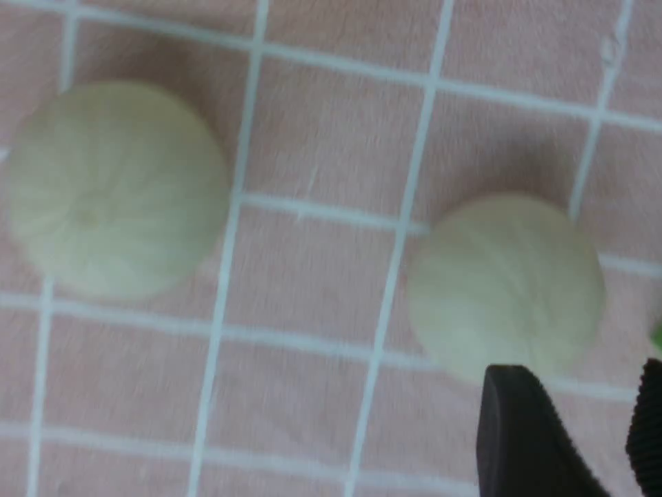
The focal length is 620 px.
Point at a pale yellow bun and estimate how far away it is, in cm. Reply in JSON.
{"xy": [116, 168], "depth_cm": 16.6}
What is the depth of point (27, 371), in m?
0.18
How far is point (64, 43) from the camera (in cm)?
16.0
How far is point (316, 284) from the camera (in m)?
0.17
